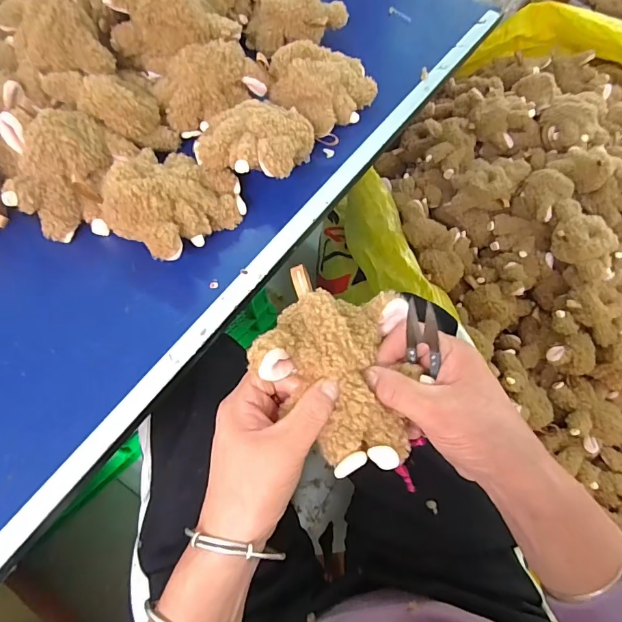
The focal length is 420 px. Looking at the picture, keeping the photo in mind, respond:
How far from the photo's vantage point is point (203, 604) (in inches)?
9.71

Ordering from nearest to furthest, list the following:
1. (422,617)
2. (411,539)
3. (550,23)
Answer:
(422,617)
(411,539)
(550,23)

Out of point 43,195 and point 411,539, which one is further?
point 411,539

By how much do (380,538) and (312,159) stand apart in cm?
41.0

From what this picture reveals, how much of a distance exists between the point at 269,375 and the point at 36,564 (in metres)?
0.722

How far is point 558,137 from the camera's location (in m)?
0.760

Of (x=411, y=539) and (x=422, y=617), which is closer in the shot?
(x=422, y=617)

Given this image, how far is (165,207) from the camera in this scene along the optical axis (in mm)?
379

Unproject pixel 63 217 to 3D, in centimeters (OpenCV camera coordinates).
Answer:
(-23.1, -8.7, 39.6)

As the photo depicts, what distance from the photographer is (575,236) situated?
647mm

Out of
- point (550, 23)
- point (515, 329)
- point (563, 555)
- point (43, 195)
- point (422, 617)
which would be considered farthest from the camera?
point (550, 23)

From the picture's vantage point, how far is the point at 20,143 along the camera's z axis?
1.244ft

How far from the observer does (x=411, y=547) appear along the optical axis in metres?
0.426

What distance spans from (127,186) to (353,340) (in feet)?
0.767

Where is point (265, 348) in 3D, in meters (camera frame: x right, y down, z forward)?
(-0.029, 0.024, 0.273)

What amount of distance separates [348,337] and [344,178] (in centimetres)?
23.7

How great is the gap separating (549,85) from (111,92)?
0.811 metres

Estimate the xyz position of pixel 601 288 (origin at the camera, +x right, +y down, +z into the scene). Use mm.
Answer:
(455, -36, 662)

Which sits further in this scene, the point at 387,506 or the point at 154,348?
the point at 387,506

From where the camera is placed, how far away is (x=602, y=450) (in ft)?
2.213

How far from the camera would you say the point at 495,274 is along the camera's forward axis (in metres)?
0.724

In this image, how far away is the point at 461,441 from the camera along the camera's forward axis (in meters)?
0.261

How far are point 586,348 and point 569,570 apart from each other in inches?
19.93
